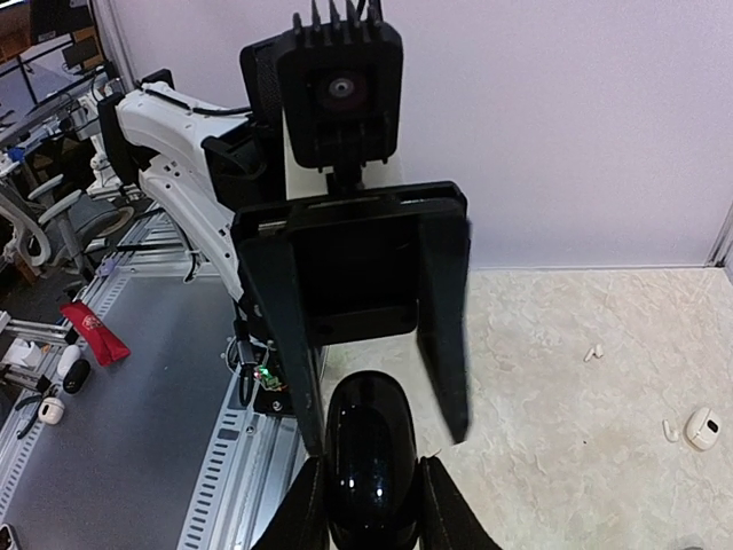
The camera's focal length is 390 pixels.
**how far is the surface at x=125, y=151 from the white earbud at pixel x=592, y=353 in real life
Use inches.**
~24.6 inches.

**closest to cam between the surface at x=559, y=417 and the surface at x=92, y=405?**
The surface at x=559, y=417.

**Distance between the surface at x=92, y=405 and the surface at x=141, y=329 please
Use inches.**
~6.4 inches.

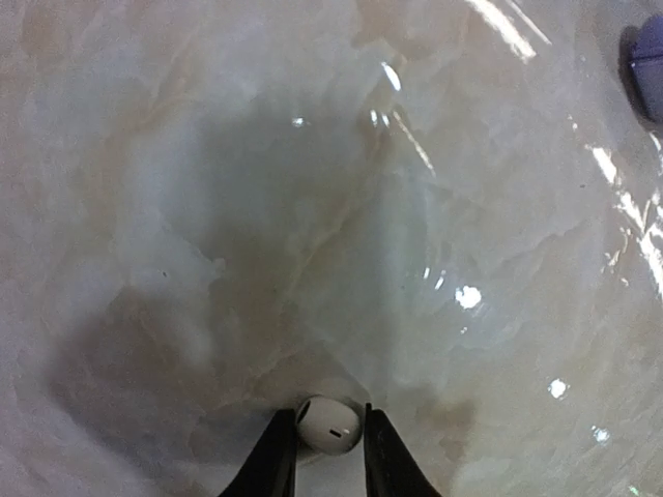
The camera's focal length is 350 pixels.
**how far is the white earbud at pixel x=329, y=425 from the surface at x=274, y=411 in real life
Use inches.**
~0.7 inches.

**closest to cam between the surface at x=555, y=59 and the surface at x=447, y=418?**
The surface at x=555, y=59.

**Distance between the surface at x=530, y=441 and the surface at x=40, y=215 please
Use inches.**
~7.2 inches.

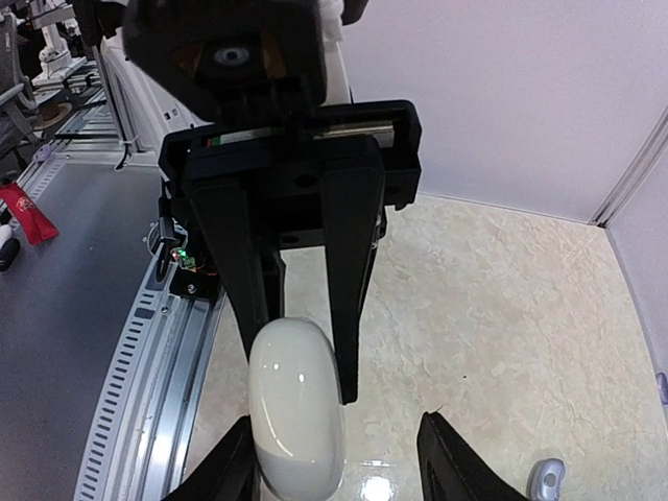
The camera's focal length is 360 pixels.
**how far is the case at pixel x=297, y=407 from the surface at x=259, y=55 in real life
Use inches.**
~3.1 inches.

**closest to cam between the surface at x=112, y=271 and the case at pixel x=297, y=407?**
The case at pixel x=297, y=407.

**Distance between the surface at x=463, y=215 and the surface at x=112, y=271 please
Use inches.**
~22.7 inches.

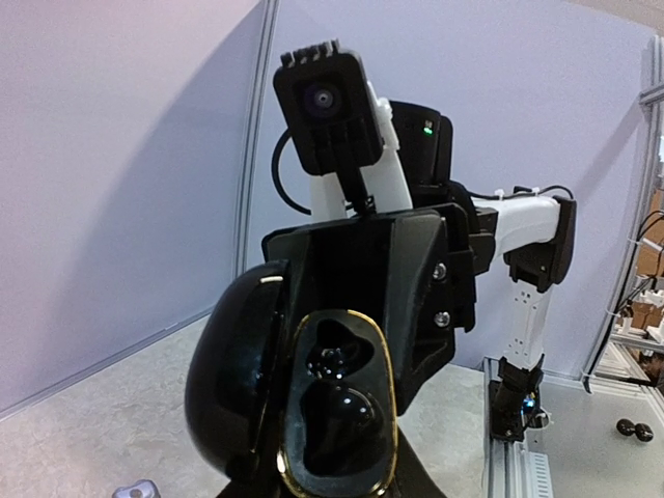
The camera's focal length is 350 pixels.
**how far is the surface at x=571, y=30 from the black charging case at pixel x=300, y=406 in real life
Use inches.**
~37.3 inches.

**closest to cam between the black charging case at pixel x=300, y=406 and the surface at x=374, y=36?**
The black charging case at pixel x=300, y=406.

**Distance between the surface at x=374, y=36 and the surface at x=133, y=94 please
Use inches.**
~22.9 inches.

